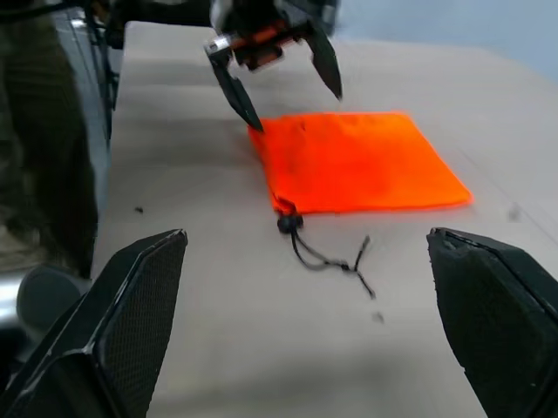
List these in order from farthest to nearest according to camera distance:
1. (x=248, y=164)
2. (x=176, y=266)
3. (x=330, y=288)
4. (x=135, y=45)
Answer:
(x=135, y=45), (x=248, y=164), (x=330, y=288), (x=176, y=266)

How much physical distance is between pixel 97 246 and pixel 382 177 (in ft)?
0.820

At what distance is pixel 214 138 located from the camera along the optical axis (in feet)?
1.111

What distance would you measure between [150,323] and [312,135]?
11.91 inches

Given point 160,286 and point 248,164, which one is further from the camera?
point 248,164

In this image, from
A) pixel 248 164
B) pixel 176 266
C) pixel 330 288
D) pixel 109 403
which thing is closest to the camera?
pixel 109 403

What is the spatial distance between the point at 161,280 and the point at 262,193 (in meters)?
0.212

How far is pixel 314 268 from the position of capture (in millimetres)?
241

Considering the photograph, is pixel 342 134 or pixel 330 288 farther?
pixel 342 134

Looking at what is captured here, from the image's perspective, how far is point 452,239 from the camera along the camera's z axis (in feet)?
0.289

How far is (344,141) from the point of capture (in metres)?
0.358

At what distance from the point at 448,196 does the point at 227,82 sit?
230 millimetres

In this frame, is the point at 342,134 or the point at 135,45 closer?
the point at 342,134

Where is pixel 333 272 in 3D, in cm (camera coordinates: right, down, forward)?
(4.2, 4.5, 24.1)

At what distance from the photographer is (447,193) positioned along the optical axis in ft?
1.075

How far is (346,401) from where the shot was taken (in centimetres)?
16.2

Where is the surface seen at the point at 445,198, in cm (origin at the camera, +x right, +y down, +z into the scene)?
(16.1, -0.9, 32.1)

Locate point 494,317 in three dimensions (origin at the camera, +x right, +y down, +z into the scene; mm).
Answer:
(45, 22, 69)

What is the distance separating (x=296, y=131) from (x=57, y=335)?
12.41 inches

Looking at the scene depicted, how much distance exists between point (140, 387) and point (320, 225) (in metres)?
0.216

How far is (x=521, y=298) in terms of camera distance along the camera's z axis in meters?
0.063

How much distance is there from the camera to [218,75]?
299mm

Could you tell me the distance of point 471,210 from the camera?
319mm
